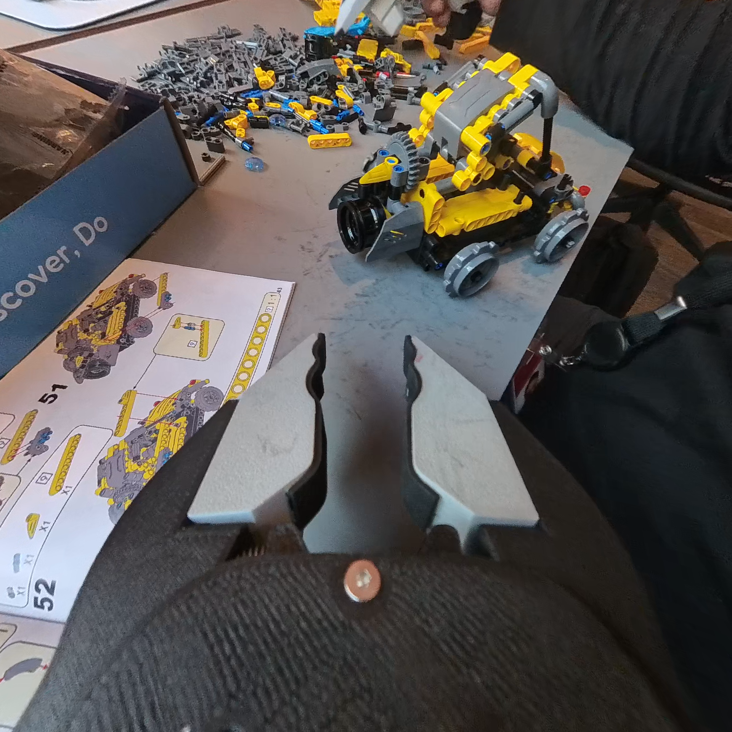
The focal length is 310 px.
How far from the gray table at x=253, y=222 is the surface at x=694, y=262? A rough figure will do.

I get 178 cm.

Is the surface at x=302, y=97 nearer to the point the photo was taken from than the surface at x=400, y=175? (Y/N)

N.

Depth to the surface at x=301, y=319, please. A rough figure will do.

That's 19 cm.

